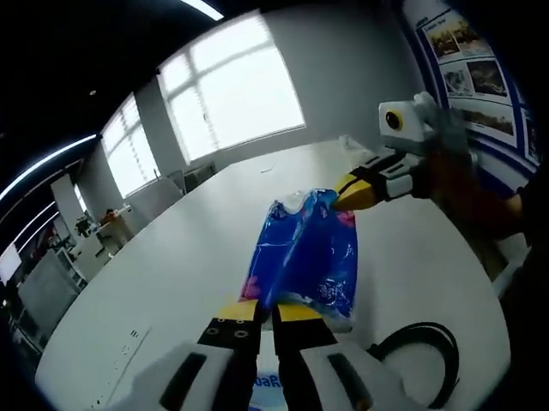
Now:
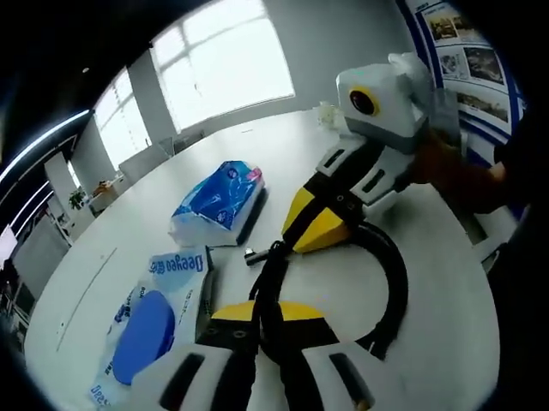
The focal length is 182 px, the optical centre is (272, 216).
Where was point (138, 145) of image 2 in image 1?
[146, 175]
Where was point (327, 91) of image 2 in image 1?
[338, 121]
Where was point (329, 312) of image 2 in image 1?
[415, 391]
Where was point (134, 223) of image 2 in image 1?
[165, 292]
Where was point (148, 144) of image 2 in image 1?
[157, 174]
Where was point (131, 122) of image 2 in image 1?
[139, 150]
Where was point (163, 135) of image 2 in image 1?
[173, 168]
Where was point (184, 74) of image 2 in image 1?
[192, 103]
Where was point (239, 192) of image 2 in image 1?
hidden
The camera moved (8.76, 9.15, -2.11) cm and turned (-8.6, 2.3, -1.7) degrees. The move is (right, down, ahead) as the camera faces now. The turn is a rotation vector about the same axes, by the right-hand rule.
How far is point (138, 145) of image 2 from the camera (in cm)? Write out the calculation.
Match in image 1: (146, 175)
Lens distortion: too large to triangulate
Depth by eye ≈ 251.4 cm
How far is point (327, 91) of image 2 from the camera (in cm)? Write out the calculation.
Match in image 1: (338, 121)
Lens distortion: too large to triangulate
Depth by eye ≈ 155.7 cm
